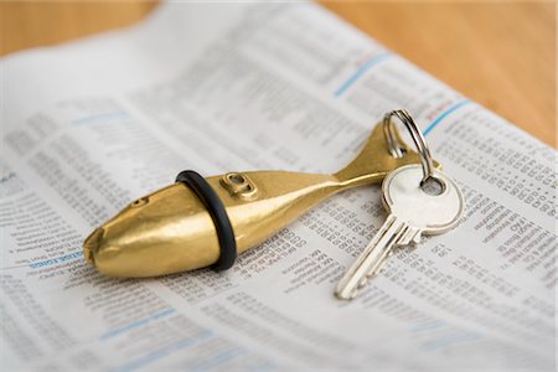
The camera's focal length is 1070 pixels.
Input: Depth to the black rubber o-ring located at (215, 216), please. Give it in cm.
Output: The photo places the black rubber o-ring located at (215, 216) at a depth of 32 cm.
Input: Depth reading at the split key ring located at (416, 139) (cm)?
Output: From the look of it, the split key ring located at (416, 139) is 35 cm from the camera.
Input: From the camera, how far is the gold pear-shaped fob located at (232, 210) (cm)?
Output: The estimated depth of the gold pear-shaped fob located at (232, 210) from the camera is 33 cm.
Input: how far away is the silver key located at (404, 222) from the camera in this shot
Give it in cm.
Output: Looking through the camera, the silver key located at (404, 222) is about 34 cm away.
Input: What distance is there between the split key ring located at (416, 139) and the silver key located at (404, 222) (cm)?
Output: The estimated distance from the silver key located at (404, 222) to the split key ring located at (416, 139) is 3 cm.
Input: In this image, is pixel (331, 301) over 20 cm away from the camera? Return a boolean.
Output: True
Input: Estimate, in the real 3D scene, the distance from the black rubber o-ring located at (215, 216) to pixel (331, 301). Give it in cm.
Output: The Euclidean distance from the black rubber o-ring located at (215, 216) to pixel (331, 301) measures 4 cm.
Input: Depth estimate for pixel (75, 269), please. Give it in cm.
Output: Pixel (75, 269) sits 34 cm from the camera.
